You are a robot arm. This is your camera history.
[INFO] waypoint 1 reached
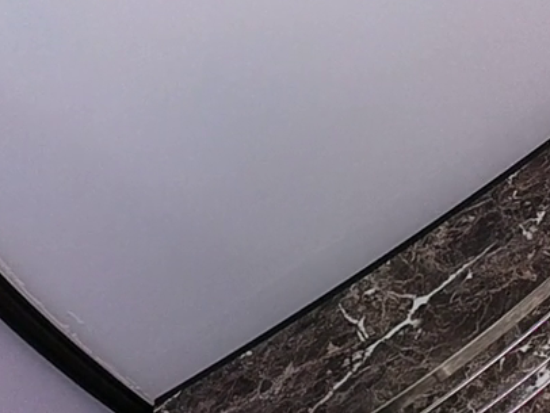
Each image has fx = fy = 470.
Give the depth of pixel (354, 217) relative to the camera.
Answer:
53.8 cm.
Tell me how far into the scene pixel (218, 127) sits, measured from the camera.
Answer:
46.9 cm.
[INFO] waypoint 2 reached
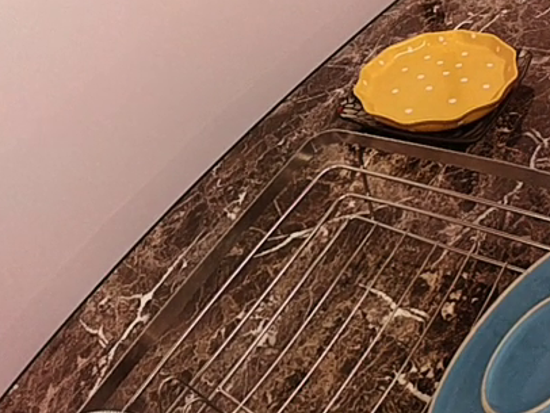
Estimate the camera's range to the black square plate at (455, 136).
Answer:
45.6 cm.
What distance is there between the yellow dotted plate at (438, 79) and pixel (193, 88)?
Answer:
31.1 cm.
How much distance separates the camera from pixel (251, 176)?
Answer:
56.8 cm.
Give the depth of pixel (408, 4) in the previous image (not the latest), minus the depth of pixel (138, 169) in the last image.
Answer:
-12.4 cm.
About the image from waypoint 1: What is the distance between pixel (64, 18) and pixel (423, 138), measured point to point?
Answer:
40.8 cm.
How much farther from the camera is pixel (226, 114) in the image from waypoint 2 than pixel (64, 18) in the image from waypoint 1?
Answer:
24.5 cm.
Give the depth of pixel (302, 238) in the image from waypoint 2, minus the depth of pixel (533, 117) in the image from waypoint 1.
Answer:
-7.0 cm.
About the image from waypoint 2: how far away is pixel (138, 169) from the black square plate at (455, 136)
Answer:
38.1 cm.
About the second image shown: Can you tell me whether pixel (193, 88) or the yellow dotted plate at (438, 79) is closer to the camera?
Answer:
The yellow dotted plate at (438, 79).
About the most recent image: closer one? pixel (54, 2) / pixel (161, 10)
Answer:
Pixel (54, 2).
